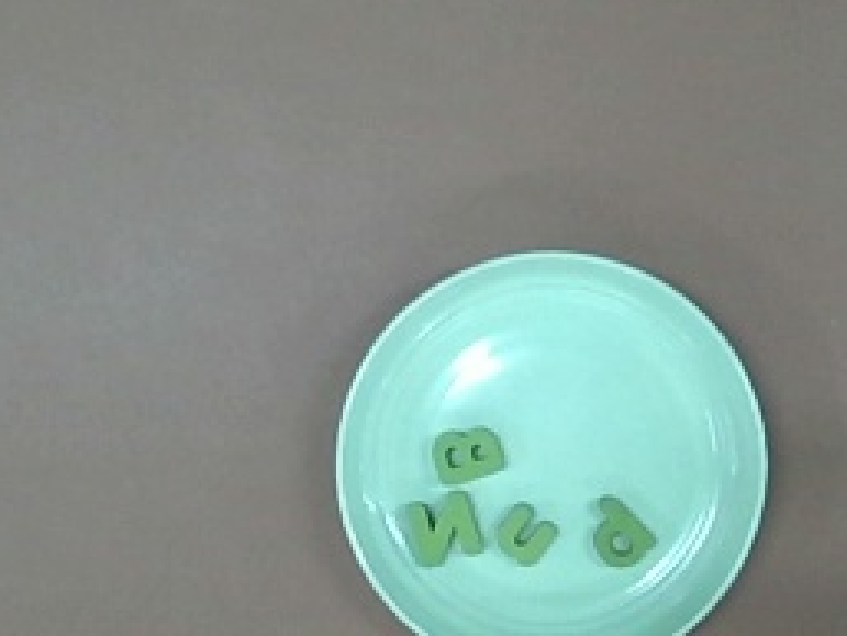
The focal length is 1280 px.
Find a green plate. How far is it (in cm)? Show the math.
Location: (581, 350)
Endpoints: (337, 466), (766, 466)
Size in pixels = 766 − 337 = 429 px
Real size ≈ 20.0 cm
Distance from the camera = focal length × real size ÷ size in pixels = 1280 × 20.0 ÷ 429 = 59.7 cm
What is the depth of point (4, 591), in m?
0.627
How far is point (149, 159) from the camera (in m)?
0.614
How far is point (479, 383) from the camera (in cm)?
61.5
